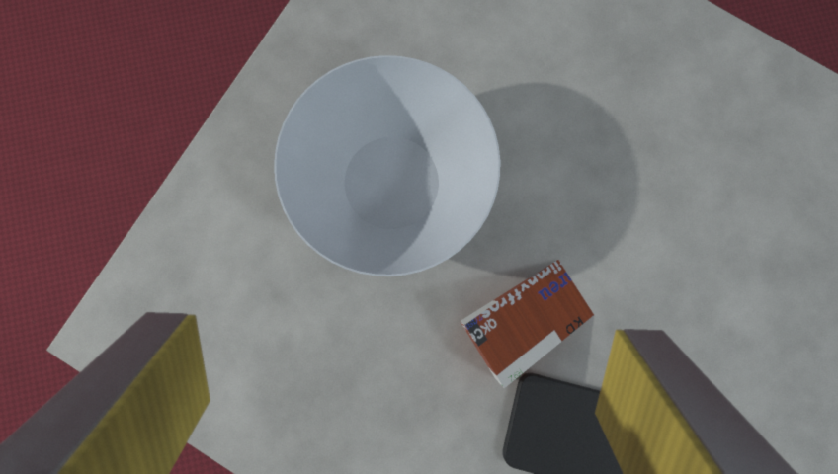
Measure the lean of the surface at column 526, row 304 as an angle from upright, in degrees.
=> 69
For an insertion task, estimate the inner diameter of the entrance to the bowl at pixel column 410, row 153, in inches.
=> 6.3
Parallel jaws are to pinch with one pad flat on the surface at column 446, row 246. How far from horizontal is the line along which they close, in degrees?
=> 27
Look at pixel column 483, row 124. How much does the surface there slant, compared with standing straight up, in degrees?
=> 19
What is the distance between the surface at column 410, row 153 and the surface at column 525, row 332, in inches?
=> 6.9
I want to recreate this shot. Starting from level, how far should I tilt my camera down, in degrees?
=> 84
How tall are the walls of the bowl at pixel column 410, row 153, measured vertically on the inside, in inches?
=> 2.4
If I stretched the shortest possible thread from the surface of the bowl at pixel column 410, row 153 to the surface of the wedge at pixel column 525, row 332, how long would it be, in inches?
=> 2.2
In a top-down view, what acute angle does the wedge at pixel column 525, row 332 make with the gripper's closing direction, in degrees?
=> 34
